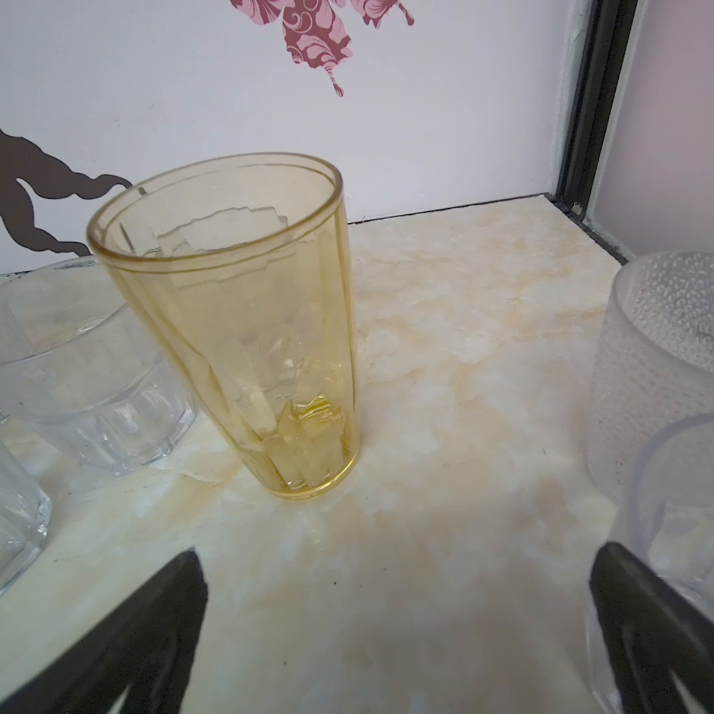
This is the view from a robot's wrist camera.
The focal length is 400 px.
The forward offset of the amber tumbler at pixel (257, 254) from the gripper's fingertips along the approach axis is 48 millimetres.
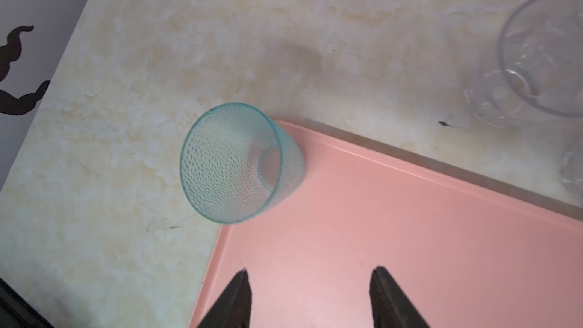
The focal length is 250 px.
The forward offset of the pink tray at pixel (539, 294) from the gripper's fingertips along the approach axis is 76 millimetres.
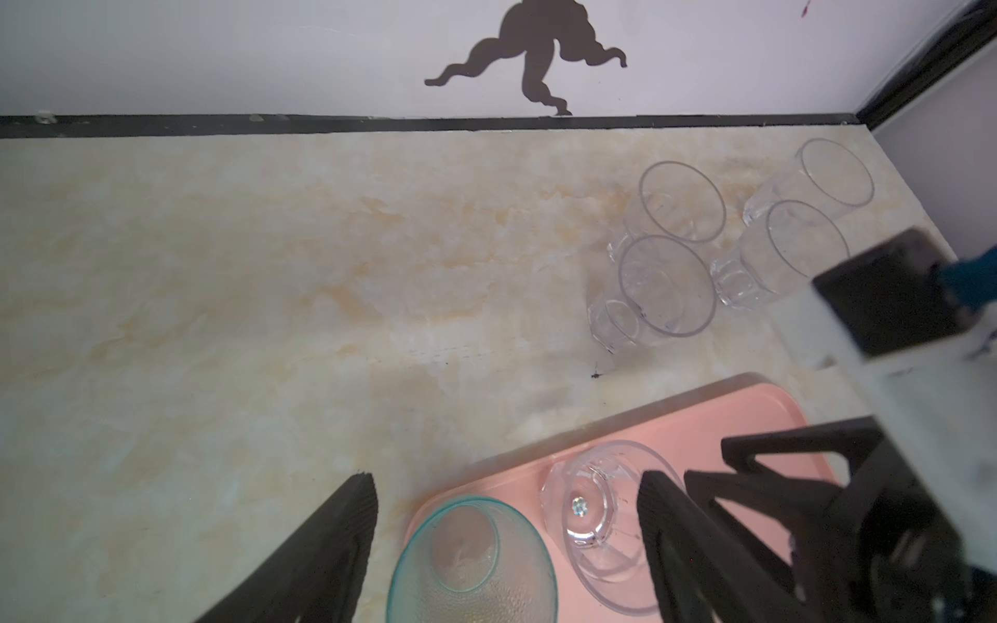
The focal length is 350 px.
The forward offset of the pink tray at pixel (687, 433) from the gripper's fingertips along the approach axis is 172 millimetres.
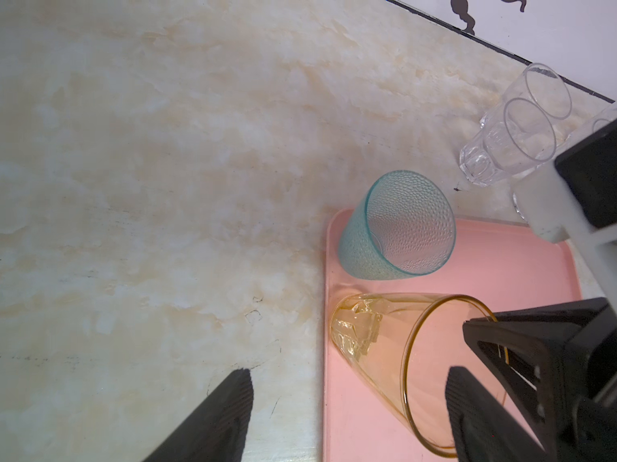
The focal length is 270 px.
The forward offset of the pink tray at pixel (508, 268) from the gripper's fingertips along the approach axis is 251 millimetres.
